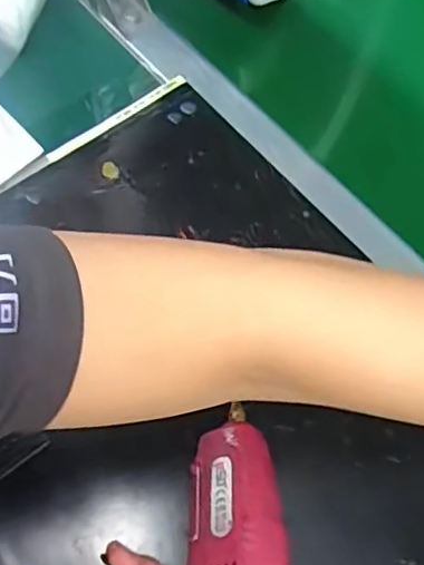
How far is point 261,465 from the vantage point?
0.34 meters

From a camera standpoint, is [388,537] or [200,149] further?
[200,149]

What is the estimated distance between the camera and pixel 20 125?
1.612 feet

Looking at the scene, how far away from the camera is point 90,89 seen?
1.697 feet

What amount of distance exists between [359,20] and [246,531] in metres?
0.78

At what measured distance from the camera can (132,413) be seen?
261 millimetres

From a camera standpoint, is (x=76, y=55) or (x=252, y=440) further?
(x=76, y=55)

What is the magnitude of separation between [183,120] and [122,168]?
6.4cm

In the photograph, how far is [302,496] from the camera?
1.306 ft

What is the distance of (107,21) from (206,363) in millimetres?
408

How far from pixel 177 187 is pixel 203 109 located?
7.2cm

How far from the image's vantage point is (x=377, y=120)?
1.01 meters

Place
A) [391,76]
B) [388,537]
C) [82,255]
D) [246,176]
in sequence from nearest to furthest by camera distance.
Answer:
[82,255], [388,537], [246,176], [391,76]

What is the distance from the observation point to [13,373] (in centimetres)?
22.0

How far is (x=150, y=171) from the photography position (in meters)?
0.48

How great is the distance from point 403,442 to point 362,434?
0.03m

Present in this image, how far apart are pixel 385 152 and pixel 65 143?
26.87 inches

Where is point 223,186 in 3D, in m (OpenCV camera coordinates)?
(0.009, -0.072, 0.482)

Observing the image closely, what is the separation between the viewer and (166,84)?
1.692 feet

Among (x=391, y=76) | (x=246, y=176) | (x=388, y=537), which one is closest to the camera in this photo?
(x=388, y=537)

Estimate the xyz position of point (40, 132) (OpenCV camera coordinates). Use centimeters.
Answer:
(-13.6, -11.9, 49.7)

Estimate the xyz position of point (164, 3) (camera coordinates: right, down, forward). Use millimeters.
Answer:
(-46, -269, 606)

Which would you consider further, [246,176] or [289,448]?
[246,176]
